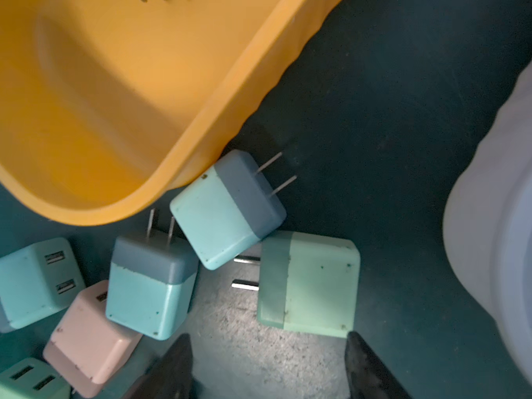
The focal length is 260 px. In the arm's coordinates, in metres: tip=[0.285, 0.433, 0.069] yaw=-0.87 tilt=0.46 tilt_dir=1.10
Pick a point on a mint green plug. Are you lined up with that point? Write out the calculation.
Mint green plug: at (308, 284)
Going straight down, the gripper lands at: (285, 318)
Error right in the image ≈ 0.011 m
Error up in the image ≈ 0.016 m
Image right, in the arm's axes = (cos(yaw), sin(yaw)) = (cos(-0.87), sin(-0.87)) = (0.645, -0.764)
Image up, in the arm's axes = (-sin(yaw), cos(yaw)) = (0.764, 0.645)
Move = error right × image right + error up × image up = 0.011 × (0.645, -0.764) + 0.016 × (0.764, 0.645) = (0.019, 0.002) m
Goal = tip + move = (0.285, 0.433) + (0.019, 0.002) = (0.304, 0.435) m
Length of the move = √(0.019² + 0.002²) = 0.019 m
Lined up (within 0.02 m)? 0.019 < 0.02, so yes
